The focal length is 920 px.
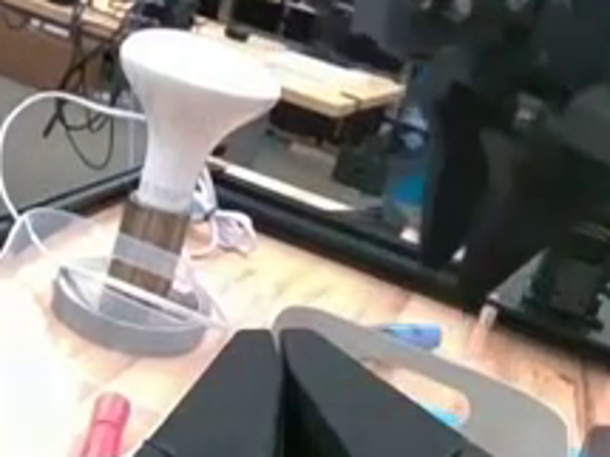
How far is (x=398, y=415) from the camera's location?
82mm

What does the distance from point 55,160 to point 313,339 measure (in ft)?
11.370

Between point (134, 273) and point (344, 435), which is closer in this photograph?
point (344, 435)

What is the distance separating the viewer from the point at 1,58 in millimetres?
4201

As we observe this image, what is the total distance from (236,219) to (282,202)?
0.348ft

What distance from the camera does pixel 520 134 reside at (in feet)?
1.159

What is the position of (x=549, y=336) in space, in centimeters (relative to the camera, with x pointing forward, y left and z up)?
(76.0, -19.1, -8.6)

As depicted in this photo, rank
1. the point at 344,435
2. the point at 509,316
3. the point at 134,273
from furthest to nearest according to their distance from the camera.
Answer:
the point at 509,316, the point at 134,273, the point at 344,435

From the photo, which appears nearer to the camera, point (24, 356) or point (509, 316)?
point (24, 356)

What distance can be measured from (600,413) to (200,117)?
356mm

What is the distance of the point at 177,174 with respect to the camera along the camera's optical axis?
1.756 ft

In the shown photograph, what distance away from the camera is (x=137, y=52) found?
20.06 inches

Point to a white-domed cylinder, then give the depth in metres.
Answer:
[177,183], 0.538 metres

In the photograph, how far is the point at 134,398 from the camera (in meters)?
0.481

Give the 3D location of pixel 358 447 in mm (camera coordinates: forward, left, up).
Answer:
(76, -4, -18)

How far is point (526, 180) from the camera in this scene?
358 mm

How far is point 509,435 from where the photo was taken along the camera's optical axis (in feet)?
1.434

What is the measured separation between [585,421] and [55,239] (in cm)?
37.8
